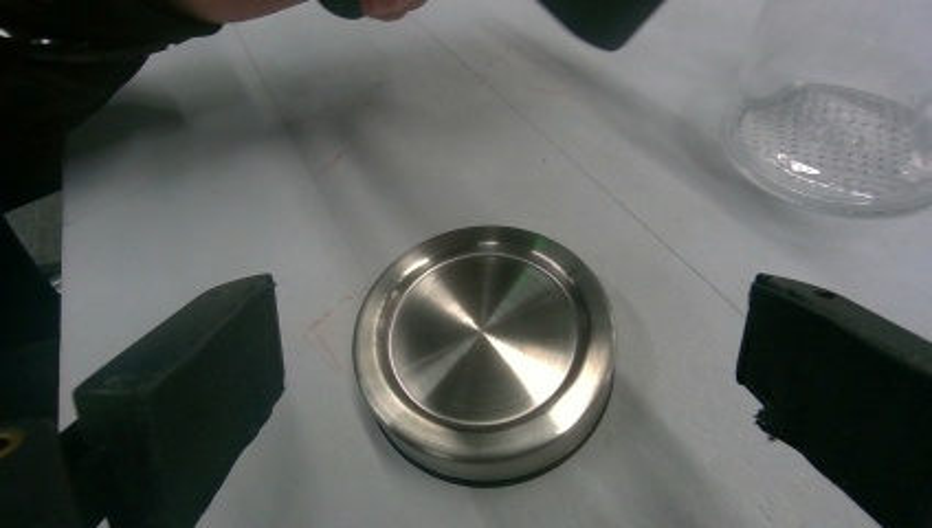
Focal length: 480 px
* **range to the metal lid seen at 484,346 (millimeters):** 128
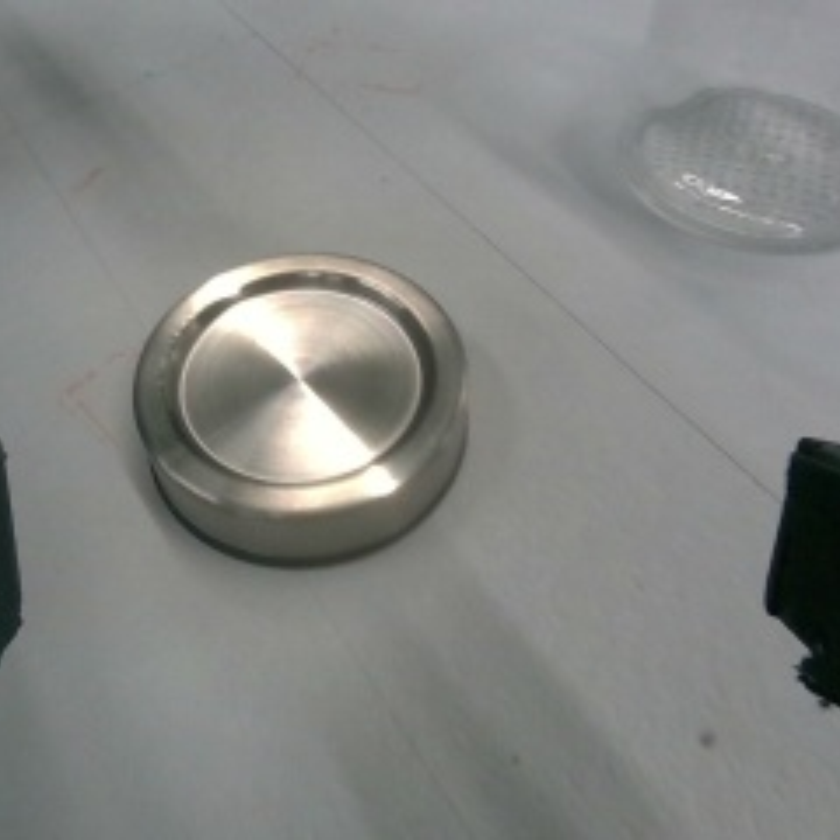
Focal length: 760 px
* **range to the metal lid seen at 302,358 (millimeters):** 166
